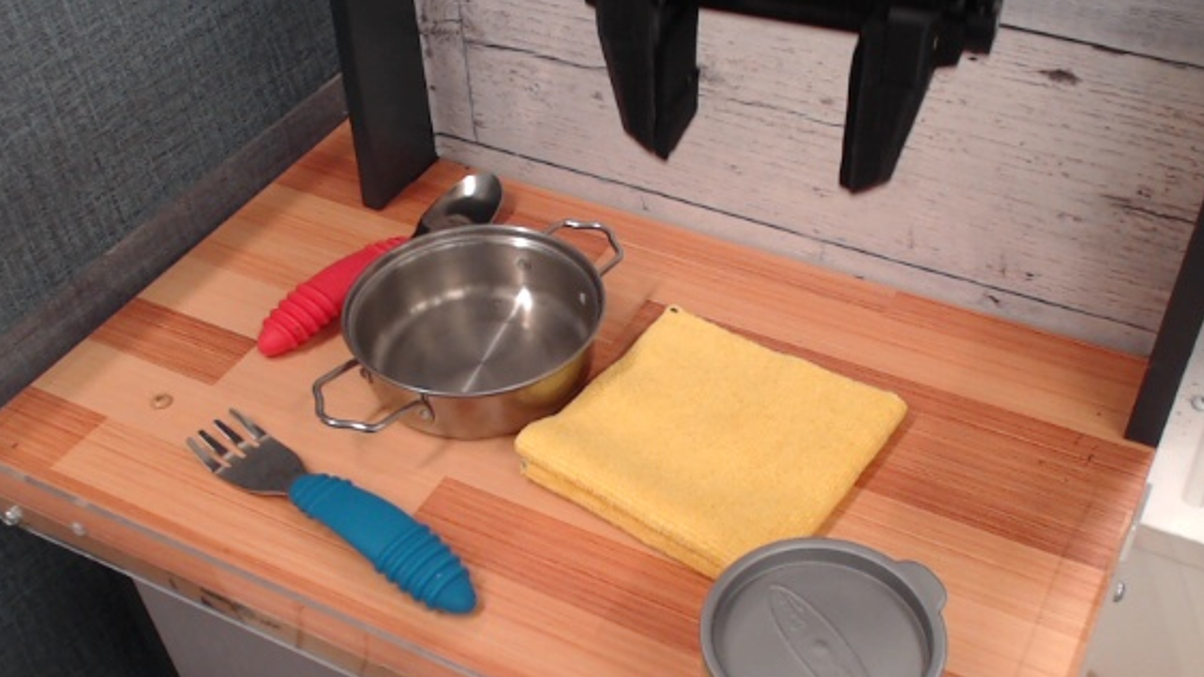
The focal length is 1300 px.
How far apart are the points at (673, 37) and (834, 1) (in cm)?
4.5
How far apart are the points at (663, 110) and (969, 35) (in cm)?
7.7
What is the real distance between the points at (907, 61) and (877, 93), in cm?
1.1
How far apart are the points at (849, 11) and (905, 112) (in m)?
0.026
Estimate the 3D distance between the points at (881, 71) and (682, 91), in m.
0.064
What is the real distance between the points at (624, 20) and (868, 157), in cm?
6.5
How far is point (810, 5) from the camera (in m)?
0.293
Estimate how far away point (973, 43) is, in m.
0.286
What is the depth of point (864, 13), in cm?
29.0
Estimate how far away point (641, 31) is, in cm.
30.2
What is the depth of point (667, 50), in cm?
31.5
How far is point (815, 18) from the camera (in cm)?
29.5
